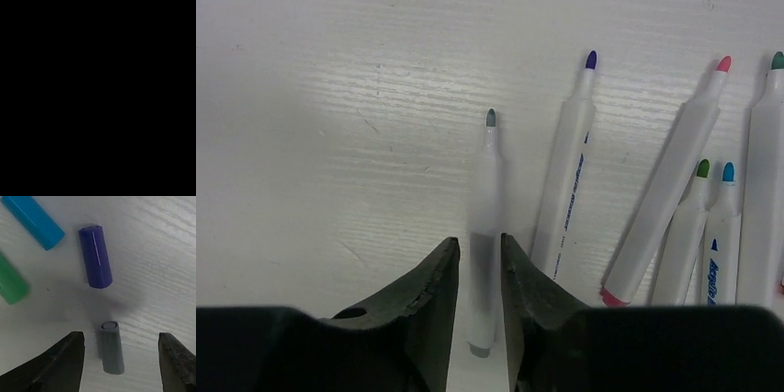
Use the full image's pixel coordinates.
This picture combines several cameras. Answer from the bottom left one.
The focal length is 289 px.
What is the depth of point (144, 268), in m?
0.159
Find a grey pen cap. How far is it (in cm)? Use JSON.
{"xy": [110, 346], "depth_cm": 16.7}
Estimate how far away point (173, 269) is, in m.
0.163
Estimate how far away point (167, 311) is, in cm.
17.1
